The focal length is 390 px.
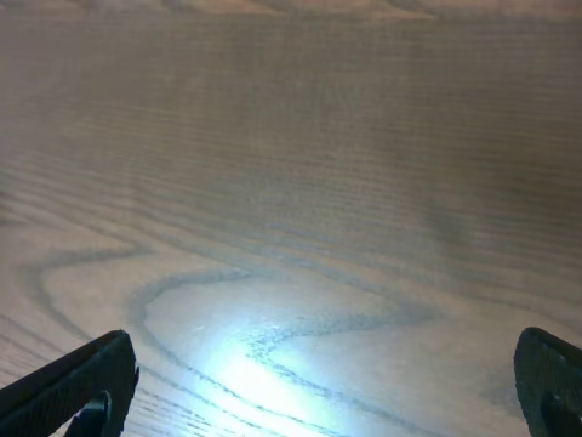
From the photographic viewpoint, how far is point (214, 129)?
11.05 inches

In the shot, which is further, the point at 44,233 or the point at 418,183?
the point at 44,233

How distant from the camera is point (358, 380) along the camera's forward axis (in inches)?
8.95

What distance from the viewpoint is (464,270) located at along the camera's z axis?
0.711 feet

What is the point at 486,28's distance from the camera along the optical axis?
0.754 feet

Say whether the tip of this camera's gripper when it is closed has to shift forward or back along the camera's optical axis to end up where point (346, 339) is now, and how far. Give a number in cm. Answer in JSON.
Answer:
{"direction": "forward", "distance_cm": 13.8}

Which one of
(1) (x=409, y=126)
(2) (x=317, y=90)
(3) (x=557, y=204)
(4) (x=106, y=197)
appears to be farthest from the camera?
(4) (x=106, y=197)

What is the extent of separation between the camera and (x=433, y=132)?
23.2 cm

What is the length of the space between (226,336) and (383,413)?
0.351 feet

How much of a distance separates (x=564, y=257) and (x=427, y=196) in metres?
0.080

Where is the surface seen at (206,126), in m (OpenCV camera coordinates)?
(-0.059, -0.065, 0.283)

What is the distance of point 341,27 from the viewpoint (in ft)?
0.855

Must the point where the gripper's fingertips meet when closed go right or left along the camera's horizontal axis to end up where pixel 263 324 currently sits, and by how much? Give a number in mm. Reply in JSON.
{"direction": "left", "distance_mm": 23}

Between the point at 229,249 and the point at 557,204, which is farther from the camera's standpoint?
the point at 229,249

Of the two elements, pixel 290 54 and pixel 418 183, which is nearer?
pixel 418 183

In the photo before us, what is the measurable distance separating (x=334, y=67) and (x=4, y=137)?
11.13 inches

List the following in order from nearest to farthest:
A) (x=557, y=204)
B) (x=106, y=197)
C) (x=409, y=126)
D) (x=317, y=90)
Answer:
(x=557, y=204)
(x=409, y=126)
(x=317, y=90)
(x=106, y=197)

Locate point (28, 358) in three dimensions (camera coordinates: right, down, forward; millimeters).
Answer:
(-194, 104, 305)

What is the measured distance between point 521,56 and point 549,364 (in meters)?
0.209

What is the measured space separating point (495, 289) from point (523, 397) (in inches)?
5.34

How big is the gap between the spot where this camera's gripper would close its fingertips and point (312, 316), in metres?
0.149

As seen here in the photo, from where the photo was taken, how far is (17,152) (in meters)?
0.337

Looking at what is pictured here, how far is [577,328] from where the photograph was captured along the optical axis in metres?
0.195

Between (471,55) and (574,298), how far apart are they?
0.151 m

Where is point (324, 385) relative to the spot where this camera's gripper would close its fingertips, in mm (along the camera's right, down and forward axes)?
(13, 65, 139)

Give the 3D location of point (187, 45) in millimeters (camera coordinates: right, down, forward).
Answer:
(-77, -129, 298)

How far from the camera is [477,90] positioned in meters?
0.227
